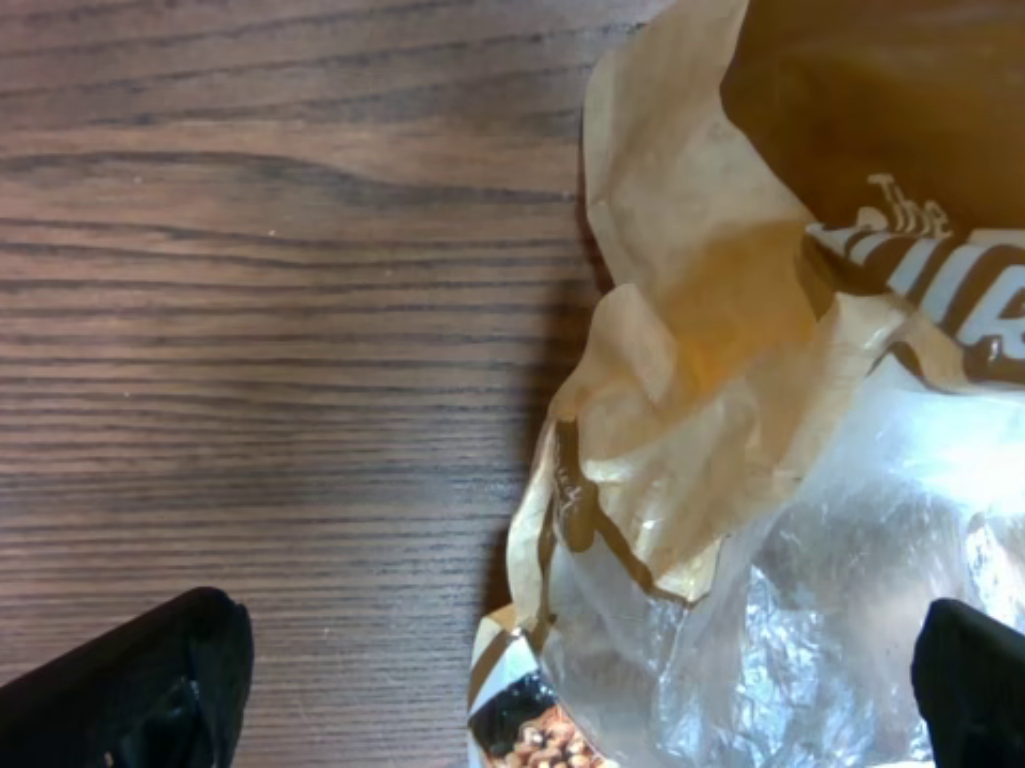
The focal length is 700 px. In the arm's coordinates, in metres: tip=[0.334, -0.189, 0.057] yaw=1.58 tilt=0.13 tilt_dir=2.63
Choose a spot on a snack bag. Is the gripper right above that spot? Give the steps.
Snack bag: at (998, 220)
Going straight down, the gripper lands at: (561, 533)
Gap right in the picture ≈ 0.043 m
Gap up in the picture ≈ 0.057 m
Picture right, in the arm's axes = (cos(yaw), sin(yaw)) = (cos(1.58), sin(1.58)) = (-0.009, 1.000)
Picture up, in the arm's axes = (-sin(yaw), cos(yaw)) = (-1.000, -0.009)
Move = gap right × picture right + gap up × picture up = 0.043 × (-0.009, 1.000) + 0.057 × (-1.000, -0.009) = (-0.057, 0.042) m
Target = tip + move = (0.334, -0.189) + (-0.057, 0.042) = (0.277, -0.147) m
Length of the move = √((-0.057)² + 0.042²) = 0.071 m
Lined up (within 0.02 m)? 0.071 ≥ 0.02, so no
